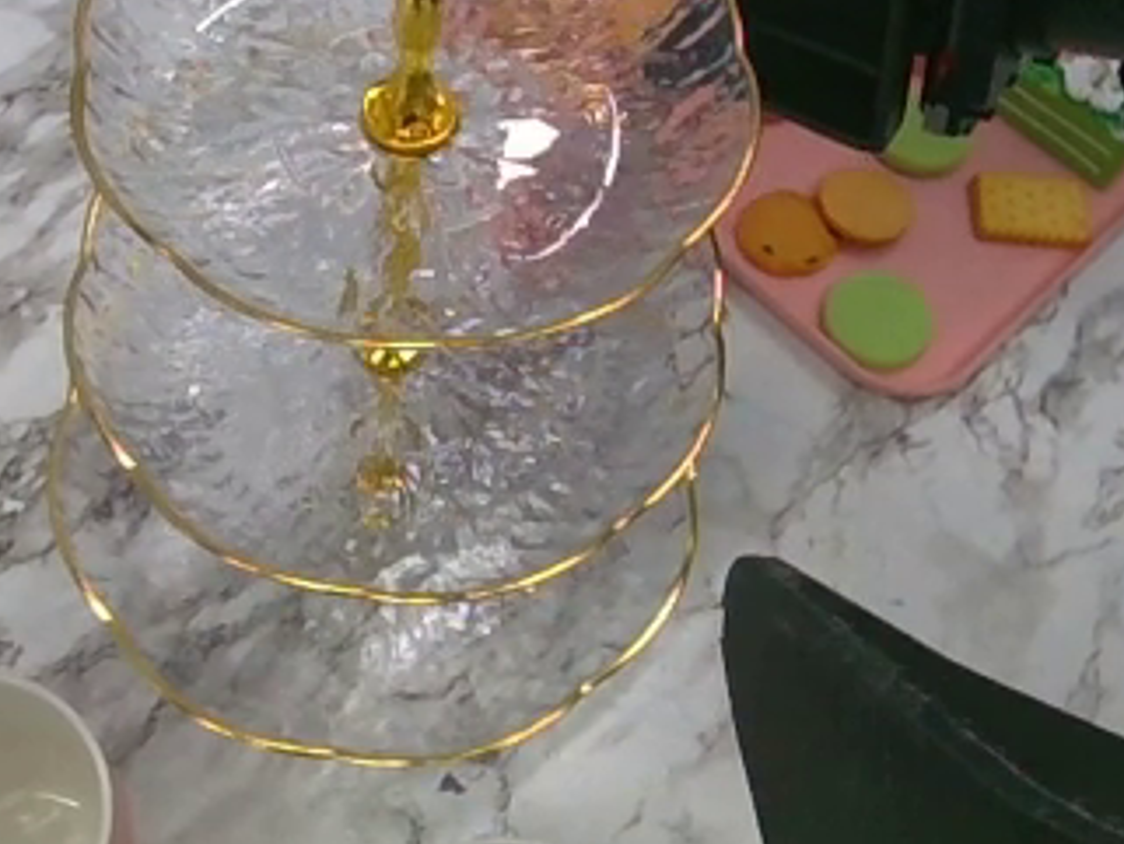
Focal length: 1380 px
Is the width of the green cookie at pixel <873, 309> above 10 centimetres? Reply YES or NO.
NO

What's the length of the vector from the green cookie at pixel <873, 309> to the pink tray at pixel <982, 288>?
5.2 centimetres

